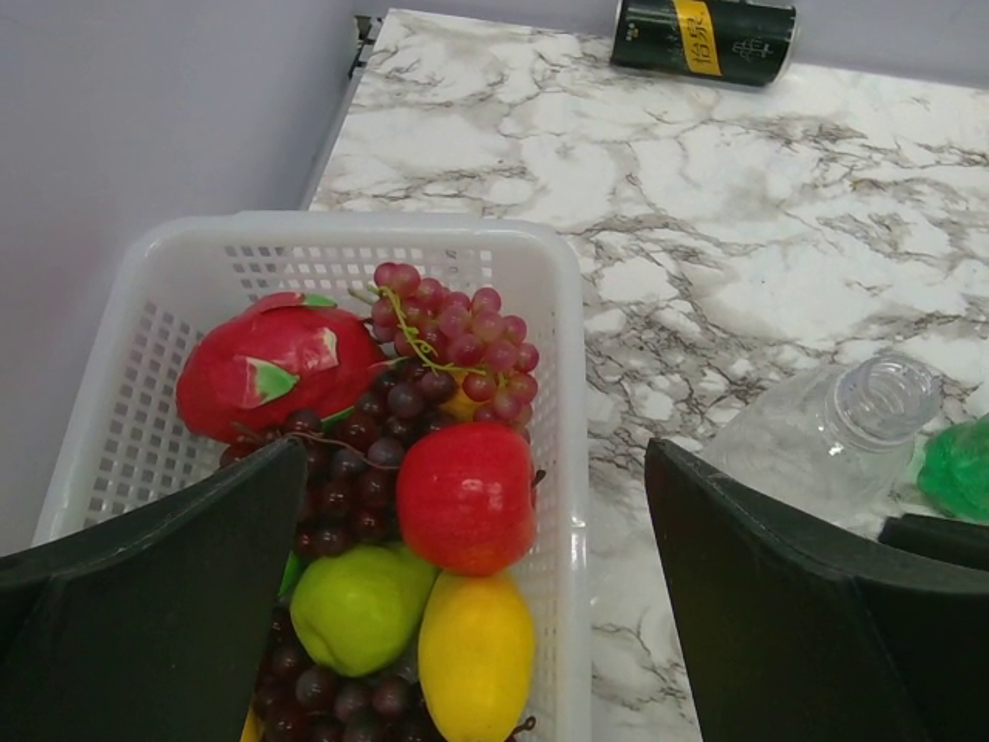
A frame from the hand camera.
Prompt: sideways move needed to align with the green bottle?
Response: right by 28.0cm

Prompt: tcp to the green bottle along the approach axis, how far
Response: about 10.3cm

